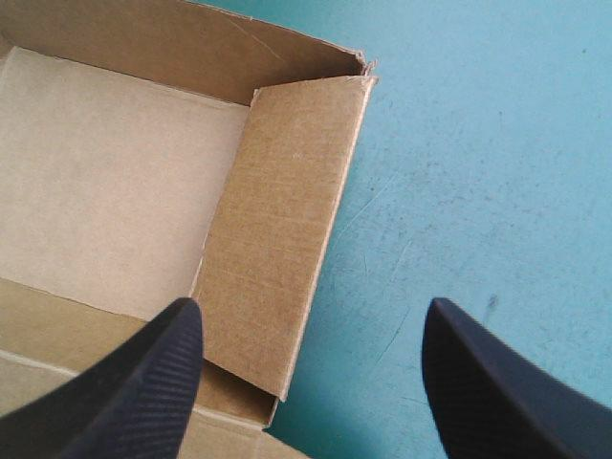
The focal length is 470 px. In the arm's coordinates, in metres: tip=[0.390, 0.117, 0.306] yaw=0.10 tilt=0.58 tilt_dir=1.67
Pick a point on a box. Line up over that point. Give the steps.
Box: pixel (179, 134)
Going straight down, the gripper lands at: (306, 323)
Gap right in the picture: about -0.100 m
Gap up in the picture: about 0.139 m
Picture right, in the arm's axes = (cos(yaw), sin(yaw)) = (cos(0.10), sin(0.10)) = (0.995, 0.100)
Picture up, in the arm's axes = (-sin(yaw), cos(yaw)) = (-0.100, 0.995)
Move = gap right * picture right + gap up * picture up = -0.100 * (0.995, 0.100) + 0.139 * (-0.100, 0.995) = (-0.113, 0.128) m
New position = tip + move = (0.390, 0.117) + (-0.113, 0.128) = (0.277, 0.245) m
Distance to move = sqrt((-0.113)^2 + 0.128^2) = 0.171 m
Already lined up (within 0.02 m)? 0.171 >= 0.02, so no
